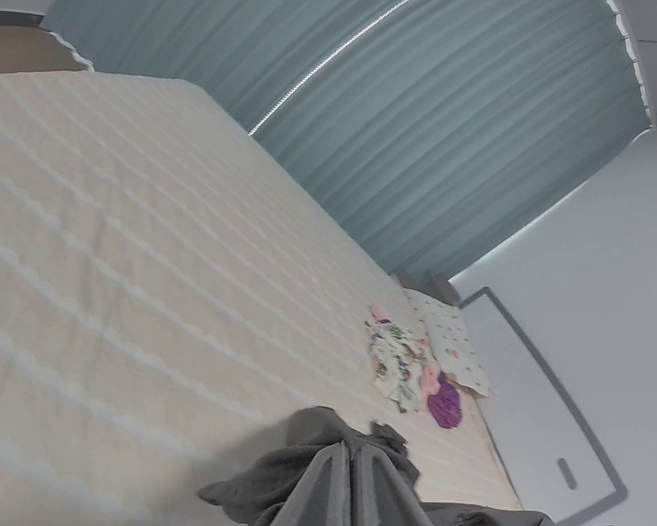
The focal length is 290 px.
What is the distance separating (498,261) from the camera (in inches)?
74.51

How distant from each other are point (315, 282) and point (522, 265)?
1629 millimetres

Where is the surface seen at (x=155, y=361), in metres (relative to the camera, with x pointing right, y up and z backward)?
(-0.196, -0.104, -0.289)

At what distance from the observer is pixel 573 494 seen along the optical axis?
2.282 ft

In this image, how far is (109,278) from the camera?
306 millimetres

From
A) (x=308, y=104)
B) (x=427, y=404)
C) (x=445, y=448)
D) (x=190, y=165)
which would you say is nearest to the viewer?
(x=190, y=165)

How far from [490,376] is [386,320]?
0.903 metres

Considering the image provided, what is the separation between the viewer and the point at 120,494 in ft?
0.545

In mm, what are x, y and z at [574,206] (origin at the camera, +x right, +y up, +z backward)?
(1748, 465, -1680)

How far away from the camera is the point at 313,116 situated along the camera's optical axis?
1.584 m

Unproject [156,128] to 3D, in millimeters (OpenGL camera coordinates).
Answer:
(-417, 334, -633)

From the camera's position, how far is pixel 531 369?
1225 millimetres

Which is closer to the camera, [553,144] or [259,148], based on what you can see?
[259,148]

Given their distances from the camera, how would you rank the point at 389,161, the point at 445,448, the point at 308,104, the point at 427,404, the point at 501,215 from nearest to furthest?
the point at 445,448 → the point at 427,404 → the point at 308,104 → the point at 389,161 → the point at 501,215

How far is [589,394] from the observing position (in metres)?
0.931

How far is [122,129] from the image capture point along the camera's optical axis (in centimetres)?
51.4

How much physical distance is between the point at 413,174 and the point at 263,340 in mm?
1599

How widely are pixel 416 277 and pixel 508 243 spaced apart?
0.739 m

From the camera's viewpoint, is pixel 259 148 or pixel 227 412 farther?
pixel 259 148

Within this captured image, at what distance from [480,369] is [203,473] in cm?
147.9

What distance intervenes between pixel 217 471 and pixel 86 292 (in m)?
0.240

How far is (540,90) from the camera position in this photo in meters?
1.454

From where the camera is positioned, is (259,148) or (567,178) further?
(567,178)
